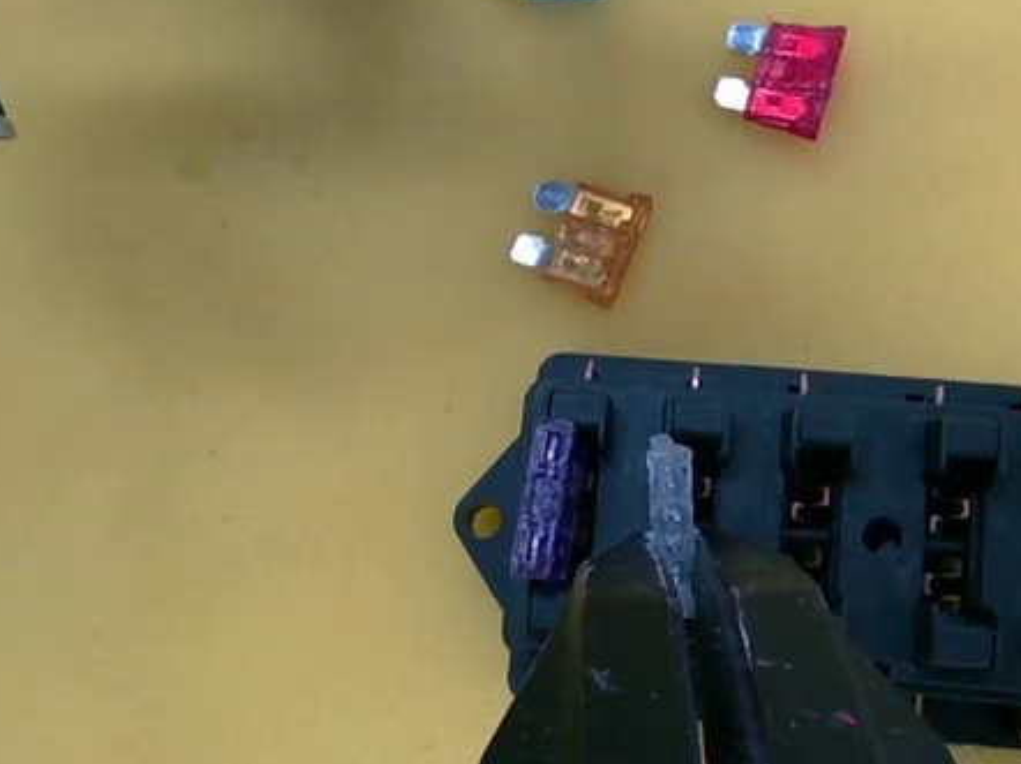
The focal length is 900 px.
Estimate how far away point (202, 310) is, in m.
0.144
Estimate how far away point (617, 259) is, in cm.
13.9
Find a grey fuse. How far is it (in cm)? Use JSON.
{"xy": [668, 506], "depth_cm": 10.3}
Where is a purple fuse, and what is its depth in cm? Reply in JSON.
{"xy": [546, 506], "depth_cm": 12.1}
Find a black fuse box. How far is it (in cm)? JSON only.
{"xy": [938, 557], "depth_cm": 12.2}
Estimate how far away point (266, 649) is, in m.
0.139
